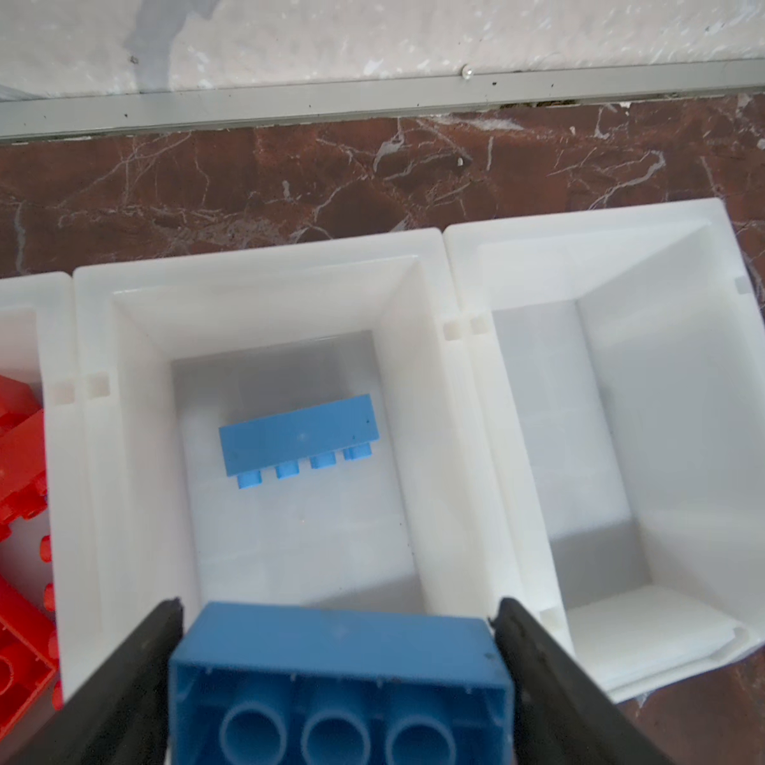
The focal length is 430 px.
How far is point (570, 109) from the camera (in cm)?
26.8
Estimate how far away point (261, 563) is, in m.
0.19
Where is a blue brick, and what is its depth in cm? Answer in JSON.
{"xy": [338, 683], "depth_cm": 7.3}
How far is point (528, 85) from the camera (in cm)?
29.0
